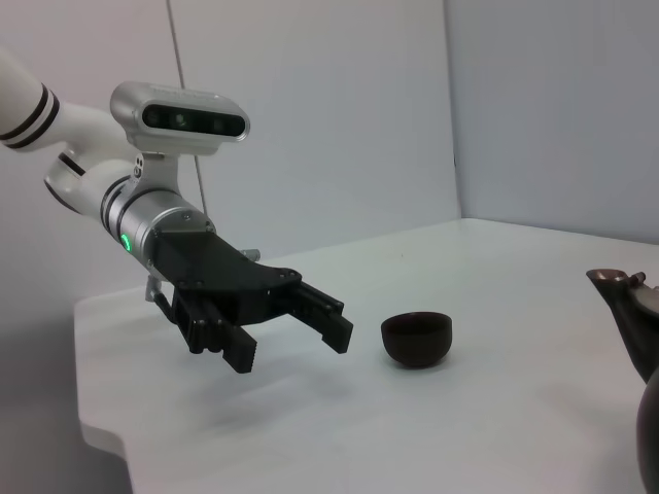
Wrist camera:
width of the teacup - 4.9 cm
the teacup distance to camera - 43.5 cm
